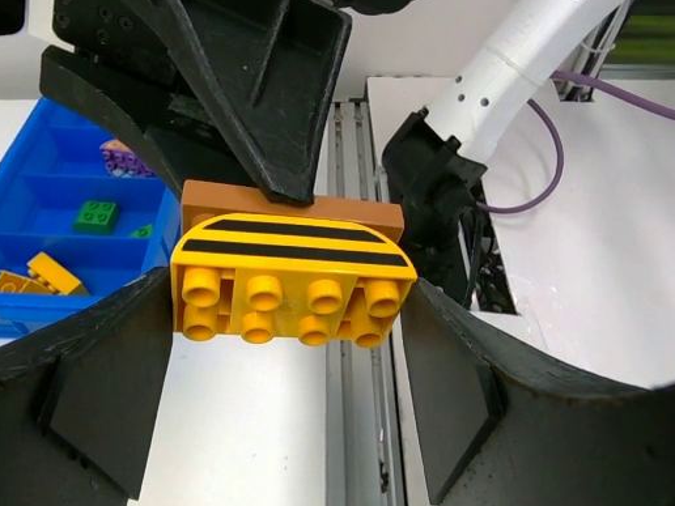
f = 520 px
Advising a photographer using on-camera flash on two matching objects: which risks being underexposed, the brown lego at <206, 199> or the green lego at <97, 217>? the green lego
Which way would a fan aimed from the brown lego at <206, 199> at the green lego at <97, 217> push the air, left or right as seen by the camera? left
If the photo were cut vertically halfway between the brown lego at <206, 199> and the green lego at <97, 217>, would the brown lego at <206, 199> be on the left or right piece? right
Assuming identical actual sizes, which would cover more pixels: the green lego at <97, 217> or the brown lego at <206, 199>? the brown lego
